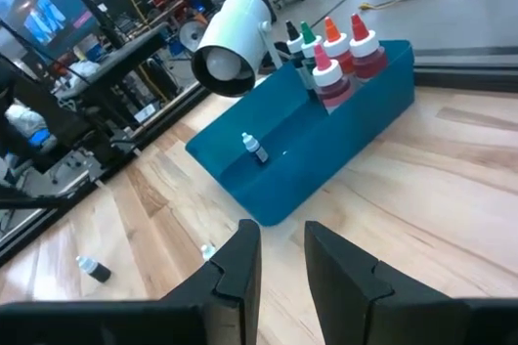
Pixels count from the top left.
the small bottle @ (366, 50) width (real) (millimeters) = 27
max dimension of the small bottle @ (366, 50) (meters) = 0.055
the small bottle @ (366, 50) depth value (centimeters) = 32.2
